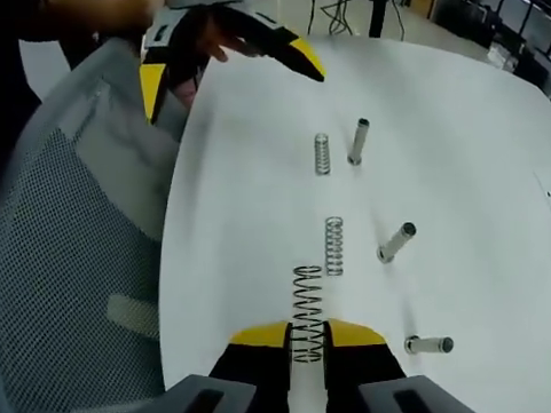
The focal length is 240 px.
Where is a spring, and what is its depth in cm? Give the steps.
Location: (333, 223)
Endpoints: (334, 216), (334, 275)
Span in pixels = 275 - 216 = 59 px
Actual span ≈ 5.6 cm
Distance = focal length × actual span / span in pixels = 240 × 5.6 / 59 = 22.8 cm
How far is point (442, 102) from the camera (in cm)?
34.0
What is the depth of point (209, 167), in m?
0.261
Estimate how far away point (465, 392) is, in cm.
14.4
